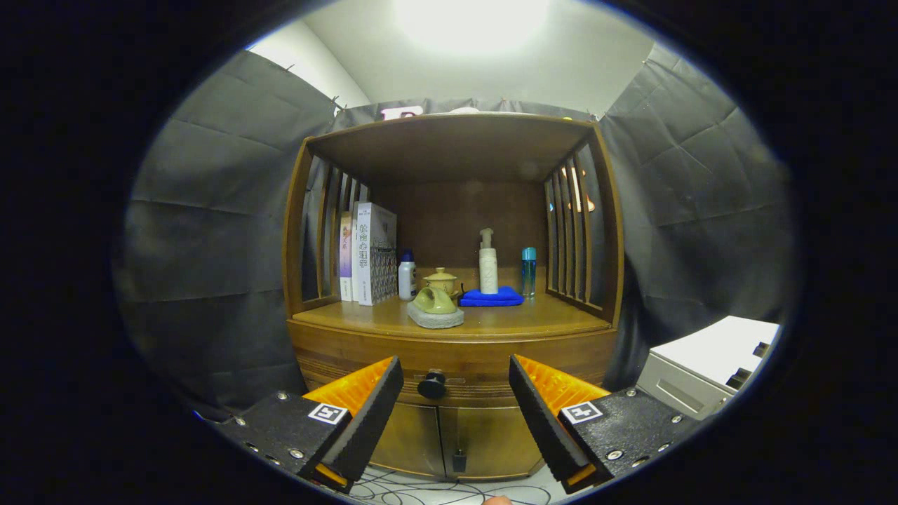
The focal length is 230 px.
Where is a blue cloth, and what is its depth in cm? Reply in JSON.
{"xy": [506, 299], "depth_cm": 47.3}
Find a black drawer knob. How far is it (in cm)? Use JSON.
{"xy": [431, 386], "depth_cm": 24.8}
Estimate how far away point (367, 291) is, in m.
0.46
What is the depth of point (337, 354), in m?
0.30
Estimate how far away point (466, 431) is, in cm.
28.3
